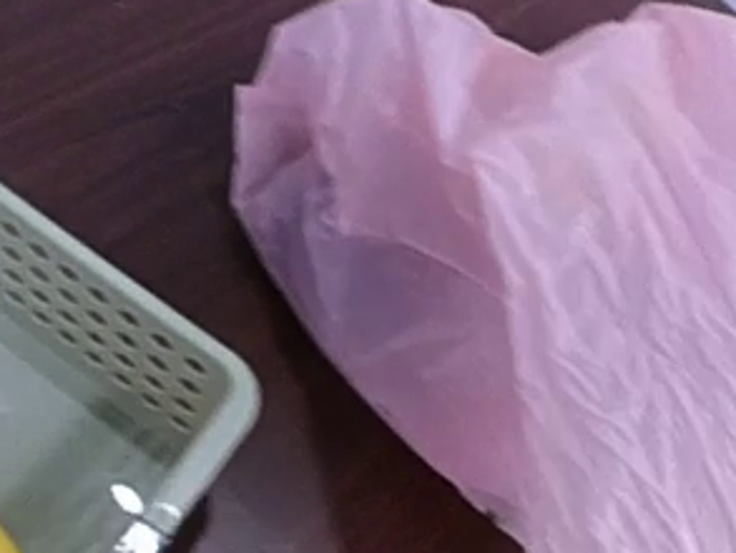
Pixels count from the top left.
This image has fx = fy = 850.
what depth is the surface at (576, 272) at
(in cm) 22.5
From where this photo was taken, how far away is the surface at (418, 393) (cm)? 33.0
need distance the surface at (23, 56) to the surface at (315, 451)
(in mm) 273
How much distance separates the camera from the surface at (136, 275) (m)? 0.381
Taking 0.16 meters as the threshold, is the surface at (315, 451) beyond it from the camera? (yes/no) Yes
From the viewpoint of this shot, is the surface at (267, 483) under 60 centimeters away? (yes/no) Yes
